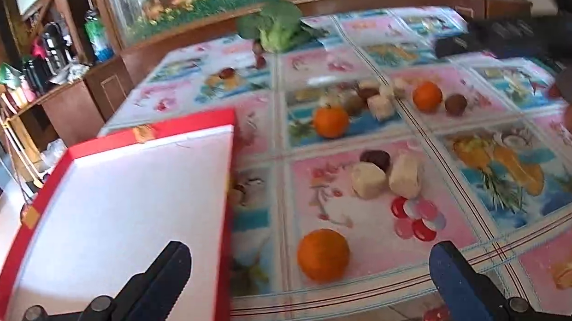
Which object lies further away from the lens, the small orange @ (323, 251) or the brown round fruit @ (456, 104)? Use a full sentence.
From the camera's viewpoint, the farther of the small orange @ (323, 251) and the brown round fruit @ (456, 104) is the brown round fruit.
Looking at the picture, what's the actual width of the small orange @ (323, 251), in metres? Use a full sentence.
The small orange @ (323, 251) measures 0.031 metres across.
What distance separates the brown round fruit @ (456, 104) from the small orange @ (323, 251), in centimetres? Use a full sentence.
Taking depth into account, the brown round fruit @ (456, 104) and the small orange @ (323, 251) are 22.3 centimetres apart.
